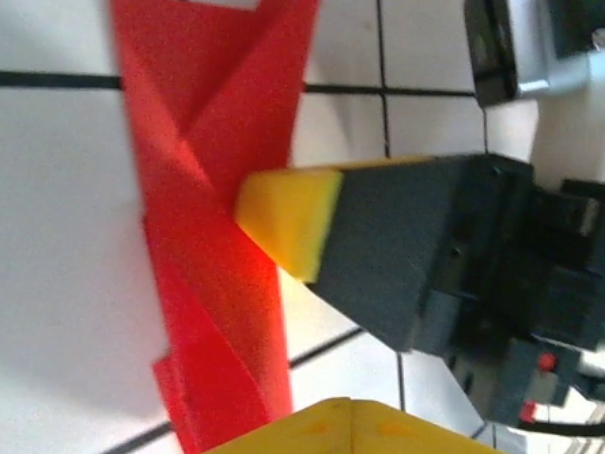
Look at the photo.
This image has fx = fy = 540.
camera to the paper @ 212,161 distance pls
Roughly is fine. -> 0.17 m
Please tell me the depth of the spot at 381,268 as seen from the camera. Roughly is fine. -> 0.15 m
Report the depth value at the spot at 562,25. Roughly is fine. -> 0.15 m
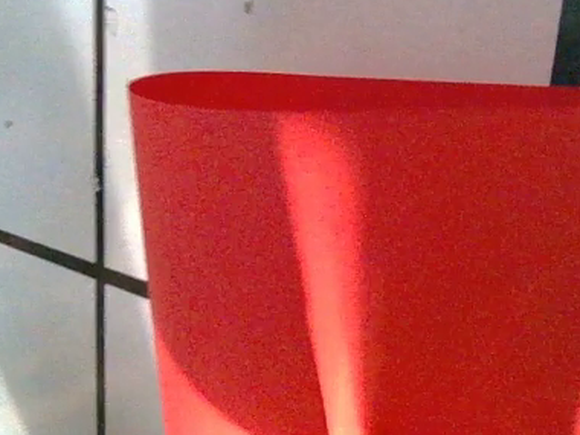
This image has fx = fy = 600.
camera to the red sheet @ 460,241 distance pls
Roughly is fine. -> 0.07 m
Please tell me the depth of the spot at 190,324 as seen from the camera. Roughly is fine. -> 0.11 m
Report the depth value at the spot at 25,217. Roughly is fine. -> 0.16 m
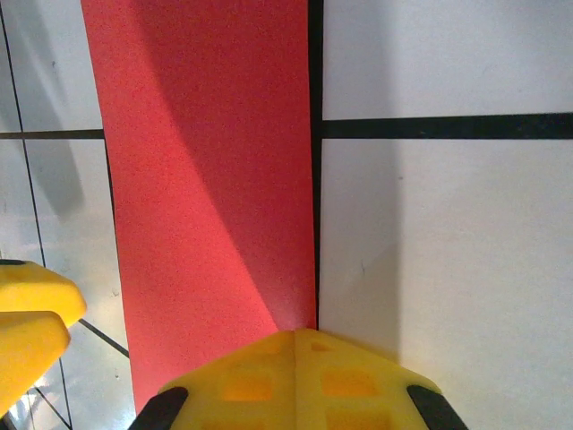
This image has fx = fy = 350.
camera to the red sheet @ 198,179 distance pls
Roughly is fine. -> 0.11 m
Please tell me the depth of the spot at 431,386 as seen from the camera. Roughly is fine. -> 0.07 m
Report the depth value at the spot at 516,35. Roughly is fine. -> 0.05 m
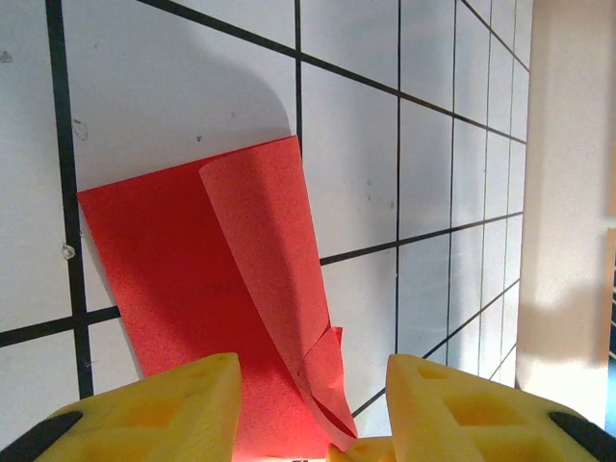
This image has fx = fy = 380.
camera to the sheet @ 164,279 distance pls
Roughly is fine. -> 0.13 m
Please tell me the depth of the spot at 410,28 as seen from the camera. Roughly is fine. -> 0.26 m
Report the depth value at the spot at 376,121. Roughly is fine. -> 0.23 m
